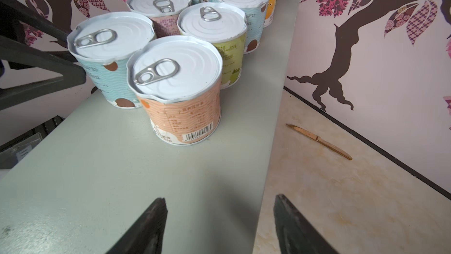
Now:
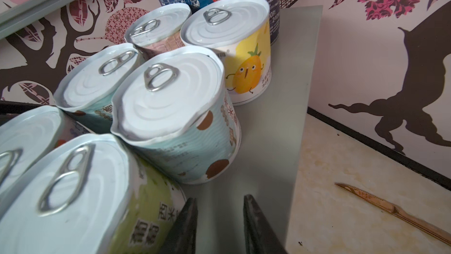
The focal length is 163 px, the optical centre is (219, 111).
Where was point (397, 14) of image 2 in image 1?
[334, 15]
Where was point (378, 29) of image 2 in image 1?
[324, 23]
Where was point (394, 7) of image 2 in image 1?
[333, 10]
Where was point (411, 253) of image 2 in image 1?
[320, 158]
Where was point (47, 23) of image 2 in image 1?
out of view
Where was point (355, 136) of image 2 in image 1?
[300, 100]
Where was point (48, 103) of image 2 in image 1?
[46, 20]
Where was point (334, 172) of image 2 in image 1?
[286, 118]
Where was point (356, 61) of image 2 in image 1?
[309, 44]
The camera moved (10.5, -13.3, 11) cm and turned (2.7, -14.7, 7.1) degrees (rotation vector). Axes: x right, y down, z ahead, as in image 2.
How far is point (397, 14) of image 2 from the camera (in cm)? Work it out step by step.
Same point in image 1: (334, 15)
Lens distortion: small, but non-square pixels can throw off triangulation
Depth ≈ 28.7 cm
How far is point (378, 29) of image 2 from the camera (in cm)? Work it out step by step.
Same point in image 1: (324, 23)
Lens distortion: small, but non-square pixels can throw off triangulation
Depth ≈ 31.8 cm
